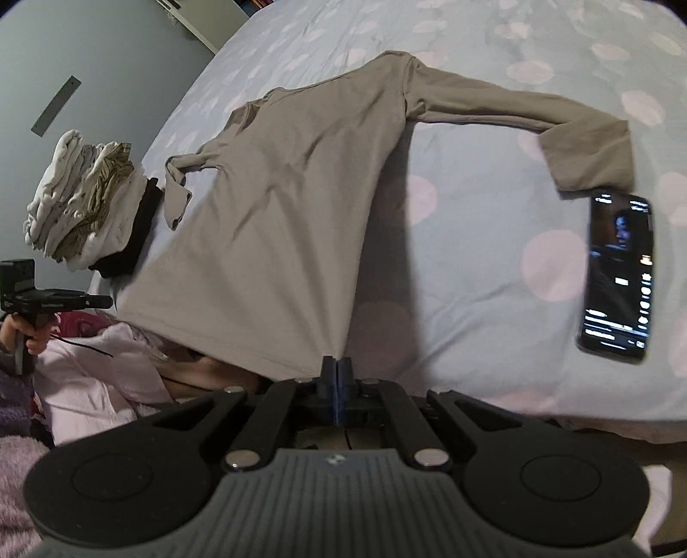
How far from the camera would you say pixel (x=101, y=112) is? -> 1.266 m
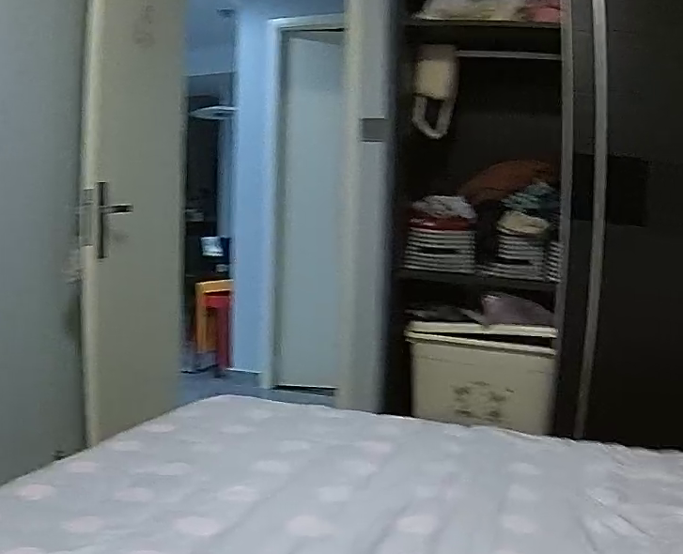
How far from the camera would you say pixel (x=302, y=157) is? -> 3.856 m
